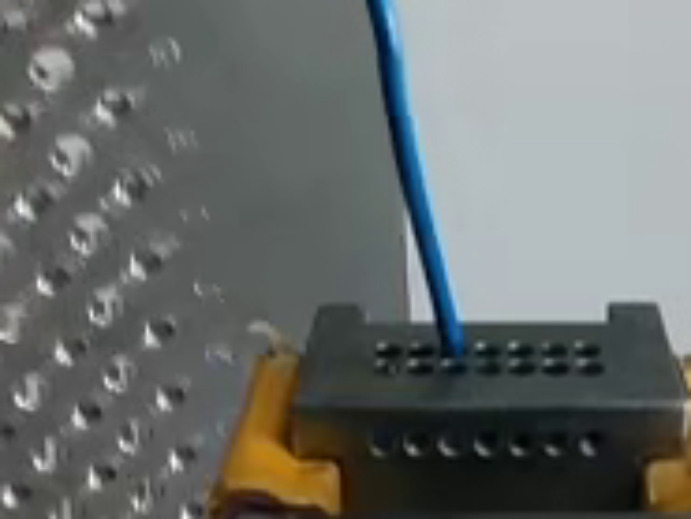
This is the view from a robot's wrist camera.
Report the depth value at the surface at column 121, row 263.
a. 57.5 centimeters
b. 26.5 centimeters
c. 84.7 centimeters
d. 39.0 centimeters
b. 26.5 centimeters
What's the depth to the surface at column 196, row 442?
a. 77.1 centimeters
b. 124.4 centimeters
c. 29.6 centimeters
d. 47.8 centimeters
c. 29.6 centimeters
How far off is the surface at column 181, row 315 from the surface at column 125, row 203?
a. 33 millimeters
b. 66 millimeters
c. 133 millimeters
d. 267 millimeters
a. 33 millimeters
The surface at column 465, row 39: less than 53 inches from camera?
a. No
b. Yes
b. Yes
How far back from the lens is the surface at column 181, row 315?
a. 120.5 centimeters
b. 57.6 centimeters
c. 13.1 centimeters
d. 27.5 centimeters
d. 27.5 centimeters
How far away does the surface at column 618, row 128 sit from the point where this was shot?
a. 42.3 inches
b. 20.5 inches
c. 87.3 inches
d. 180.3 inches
a. 42.3 inches
